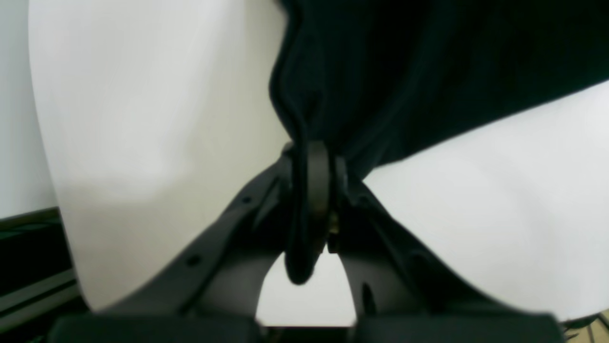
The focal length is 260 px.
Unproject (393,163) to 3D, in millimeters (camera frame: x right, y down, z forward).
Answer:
(55, -7, 171)

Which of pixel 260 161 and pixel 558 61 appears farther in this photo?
pixel 260 161

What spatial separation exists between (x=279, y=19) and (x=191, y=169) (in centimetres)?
14.4

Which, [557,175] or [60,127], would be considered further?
[60,127]

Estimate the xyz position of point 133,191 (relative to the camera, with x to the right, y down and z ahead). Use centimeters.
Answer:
(-17.6, 1.7, 25.8)

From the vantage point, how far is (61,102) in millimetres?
284

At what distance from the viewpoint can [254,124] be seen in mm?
206

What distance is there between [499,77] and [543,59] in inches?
0.86

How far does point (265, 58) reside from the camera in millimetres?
195

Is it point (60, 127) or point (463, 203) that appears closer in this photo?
point (463, 203)

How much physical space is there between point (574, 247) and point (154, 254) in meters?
0.331

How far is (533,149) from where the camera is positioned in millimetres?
150

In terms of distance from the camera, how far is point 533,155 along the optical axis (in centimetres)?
15.1

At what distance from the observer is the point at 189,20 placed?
0.213 m

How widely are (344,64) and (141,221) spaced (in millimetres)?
245

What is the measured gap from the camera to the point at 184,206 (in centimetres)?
23.8

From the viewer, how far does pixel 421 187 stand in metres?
0.172

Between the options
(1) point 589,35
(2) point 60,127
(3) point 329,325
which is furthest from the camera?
(2) point 60,127

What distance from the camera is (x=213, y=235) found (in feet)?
0.232

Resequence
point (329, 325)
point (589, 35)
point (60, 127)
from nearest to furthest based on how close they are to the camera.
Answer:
point (589, 35) → point (329, 325) → point (60, 127)

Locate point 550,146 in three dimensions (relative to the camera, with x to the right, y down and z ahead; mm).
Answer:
(139, -16, 148)

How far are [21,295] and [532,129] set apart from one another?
1.428 m

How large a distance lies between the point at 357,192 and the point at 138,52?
256 mm
